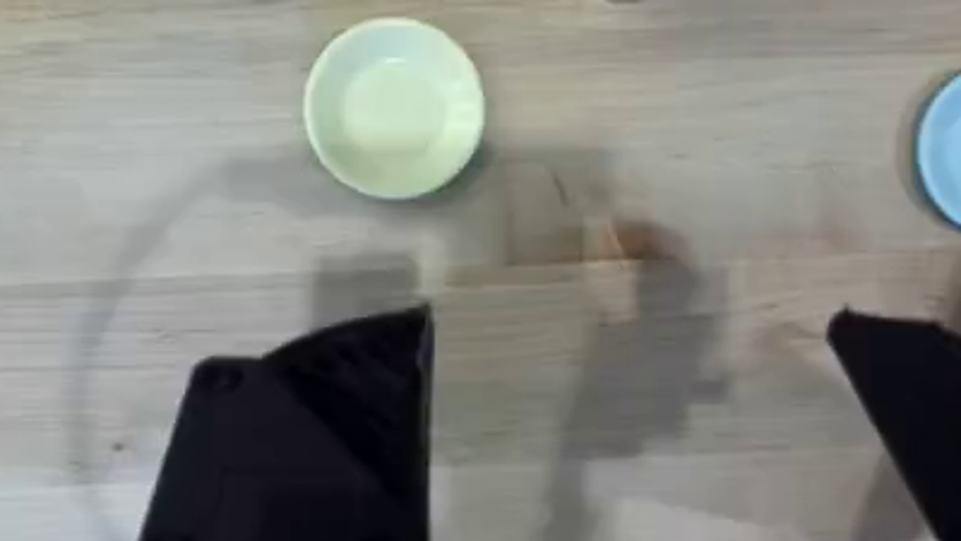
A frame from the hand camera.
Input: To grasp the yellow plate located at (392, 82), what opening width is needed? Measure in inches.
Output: 3.1 in
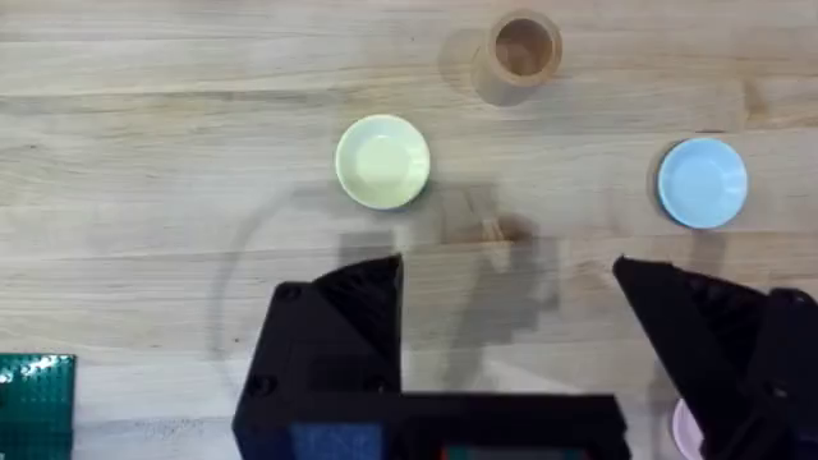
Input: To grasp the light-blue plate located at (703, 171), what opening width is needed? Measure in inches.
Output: 3.1 in
